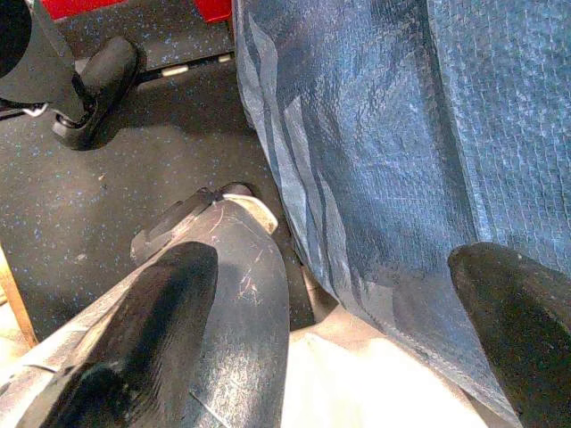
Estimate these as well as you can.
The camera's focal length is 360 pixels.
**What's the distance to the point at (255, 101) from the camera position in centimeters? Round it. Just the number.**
33

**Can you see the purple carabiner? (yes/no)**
no

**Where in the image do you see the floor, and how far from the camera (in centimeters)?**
(134, 179), 61 cm

